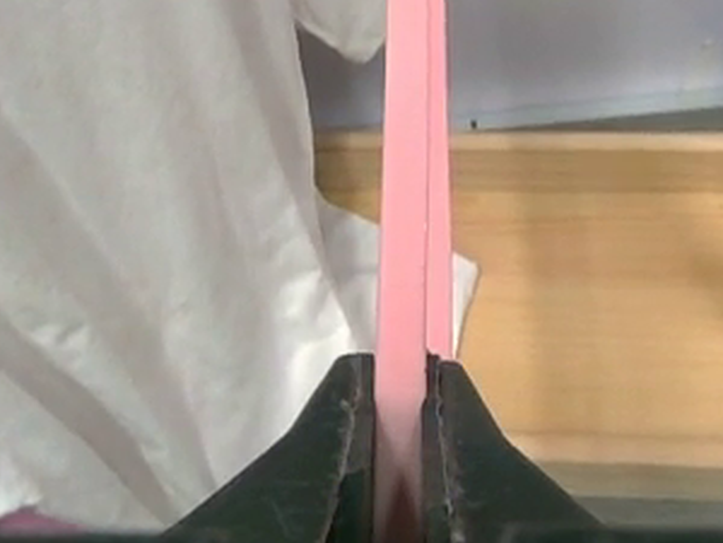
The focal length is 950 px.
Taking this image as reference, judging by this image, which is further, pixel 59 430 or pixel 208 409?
pixel 208 409

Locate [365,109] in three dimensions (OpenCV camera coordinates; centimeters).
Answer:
(0.3, -12.7, 74.3)

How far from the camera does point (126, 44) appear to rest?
39.4 cm

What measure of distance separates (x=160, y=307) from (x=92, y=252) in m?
0.056

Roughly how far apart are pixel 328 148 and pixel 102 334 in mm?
299

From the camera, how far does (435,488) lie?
9.3cm

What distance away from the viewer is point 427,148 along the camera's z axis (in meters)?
0.138

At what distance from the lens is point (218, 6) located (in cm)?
43.4

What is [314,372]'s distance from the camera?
21.32 inches

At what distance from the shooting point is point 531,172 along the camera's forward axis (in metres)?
0.663

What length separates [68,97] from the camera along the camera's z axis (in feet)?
1.244

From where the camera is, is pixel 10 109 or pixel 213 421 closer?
pixel 10 109

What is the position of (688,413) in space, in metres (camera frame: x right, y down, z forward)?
(0.201, 0.087, 0.573)

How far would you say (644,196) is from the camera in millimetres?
662

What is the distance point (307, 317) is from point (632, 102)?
34.9cm

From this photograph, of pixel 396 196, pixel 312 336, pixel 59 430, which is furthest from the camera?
pixel 312 336

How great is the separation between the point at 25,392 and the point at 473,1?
426 mm
